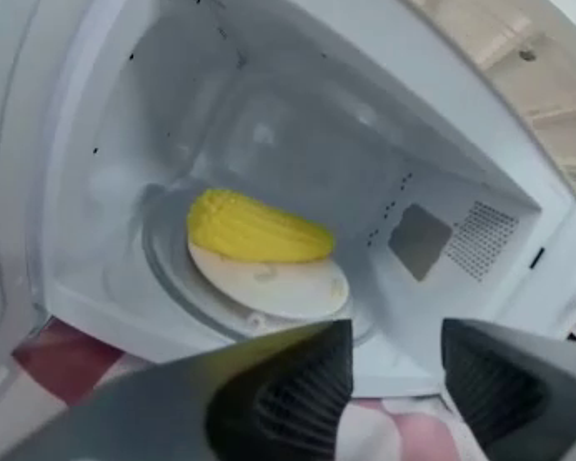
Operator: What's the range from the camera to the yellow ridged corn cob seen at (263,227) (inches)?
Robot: 9.0in
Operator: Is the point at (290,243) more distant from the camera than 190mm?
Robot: yep
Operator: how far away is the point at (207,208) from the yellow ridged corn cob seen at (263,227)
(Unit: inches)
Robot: 1.9in
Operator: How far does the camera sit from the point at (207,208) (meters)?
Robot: 0.215m
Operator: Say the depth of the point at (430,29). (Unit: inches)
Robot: 3.1in
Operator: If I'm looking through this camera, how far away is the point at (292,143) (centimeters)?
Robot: 34.7cm
